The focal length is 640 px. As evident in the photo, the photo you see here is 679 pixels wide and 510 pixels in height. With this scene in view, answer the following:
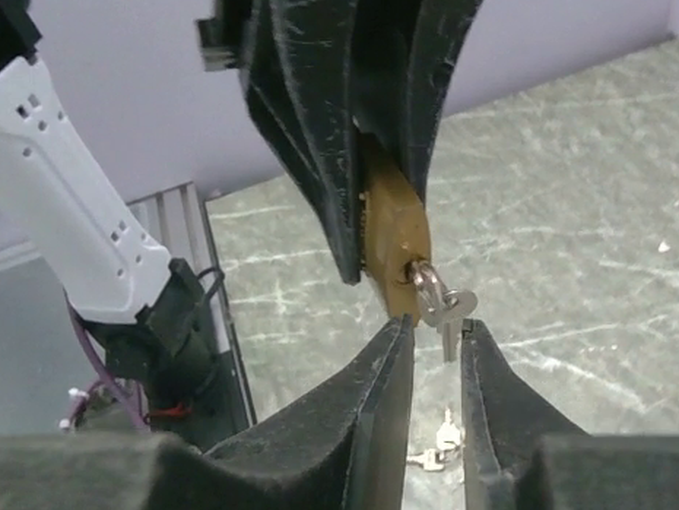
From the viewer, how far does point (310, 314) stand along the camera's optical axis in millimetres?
662

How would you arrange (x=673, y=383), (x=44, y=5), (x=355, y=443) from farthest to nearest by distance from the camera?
1. (x=44, y=5)
2. (x=673, y=383)
3. (x=355, y=443)

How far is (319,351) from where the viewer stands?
2.062 feet

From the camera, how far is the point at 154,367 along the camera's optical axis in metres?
0.555

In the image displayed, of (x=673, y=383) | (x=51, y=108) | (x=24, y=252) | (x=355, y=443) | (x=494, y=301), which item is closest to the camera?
(x=355, y=443)

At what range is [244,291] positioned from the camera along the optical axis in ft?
2.312

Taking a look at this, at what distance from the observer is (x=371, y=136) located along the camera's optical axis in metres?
0.225

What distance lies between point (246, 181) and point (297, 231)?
14.9 centimetres

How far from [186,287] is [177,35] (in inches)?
12.33

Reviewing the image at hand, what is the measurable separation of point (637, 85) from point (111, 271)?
674 millimetres

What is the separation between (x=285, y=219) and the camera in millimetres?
767

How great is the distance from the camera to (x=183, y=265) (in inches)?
21.46

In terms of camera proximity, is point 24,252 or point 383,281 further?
point 24,252

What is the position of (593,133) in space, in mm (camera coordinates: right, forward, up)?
(314, 746, 151)

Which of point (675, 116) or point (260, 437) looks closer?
point (260, 437)

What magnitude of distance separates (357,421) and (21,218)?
0.422 metres

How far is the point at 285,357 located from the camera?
0.635 m

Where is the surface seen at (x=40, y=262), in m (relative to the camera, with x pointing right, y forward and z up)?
(-0.339, 0.807, -0.008)

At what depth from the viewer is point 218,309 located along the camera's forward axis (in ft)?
2.287

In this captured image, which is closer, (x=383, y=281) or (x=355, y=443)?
(x=355, y=443)

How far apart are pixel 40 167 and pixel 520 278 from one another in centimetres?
42.2

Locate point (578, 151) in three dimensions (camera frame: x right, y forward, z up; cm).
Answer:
(28.9, 73.0, 12.6)

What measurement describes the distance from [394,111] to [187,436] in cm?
46.0
